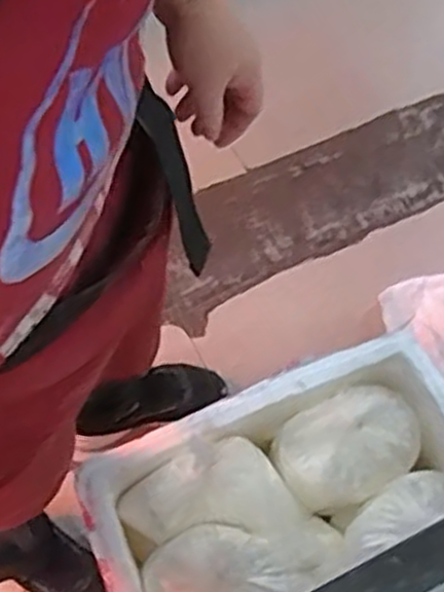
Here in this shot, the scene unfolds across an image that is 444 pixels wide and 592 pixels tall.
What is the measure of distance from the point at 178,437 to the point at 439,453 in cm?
33.2

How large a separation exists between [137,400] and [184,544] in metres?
0.36

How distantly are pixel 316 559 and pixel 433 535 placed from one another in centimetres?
52.8

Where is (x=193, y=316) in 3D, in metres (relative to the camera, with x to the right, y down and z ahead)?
(-0.050, 0.037, 1.438)

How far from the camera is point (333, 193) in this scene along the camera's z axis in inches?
61.69

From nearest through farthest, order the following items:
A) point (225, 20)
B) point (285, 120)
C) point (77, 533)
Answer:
point (225, 20) → point (77, 533) → point (285, 120)

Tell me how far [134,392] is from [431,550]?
2.759ft

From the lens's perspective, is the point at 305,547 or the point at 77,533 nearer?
the point at 305,547

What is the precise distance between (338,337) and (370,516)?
44.0 centimetres

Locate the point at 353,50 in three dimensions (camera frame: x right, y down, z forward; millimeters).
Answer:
(309, -575, 1958)

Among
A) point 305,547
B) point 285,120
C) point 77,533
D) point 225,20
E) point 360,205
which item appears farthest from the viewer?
point 285,120

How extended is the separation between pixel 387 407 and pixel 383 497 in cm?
11.5

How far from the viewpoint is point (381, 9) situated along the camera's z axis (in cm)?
199.9

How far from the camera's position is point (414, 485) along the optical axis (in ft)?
3.34

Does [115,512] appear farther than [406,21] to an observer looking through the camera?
No

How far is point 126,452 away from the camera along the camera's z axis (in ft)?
3.20

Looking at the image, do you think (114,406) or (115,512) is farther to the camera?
(114,406)

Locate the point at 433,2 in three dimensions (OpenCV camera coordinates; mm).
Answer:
(523, -723, 2059)

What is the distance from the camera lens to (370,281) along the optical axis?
148.7 cm

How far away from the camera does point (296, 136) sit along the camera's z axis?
6.317 feet

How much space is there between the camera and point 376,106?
1.93 metres

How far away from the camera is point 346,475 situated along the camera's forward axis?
99.7 cm

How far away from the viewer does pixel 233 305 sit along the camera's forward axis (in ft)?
4.77
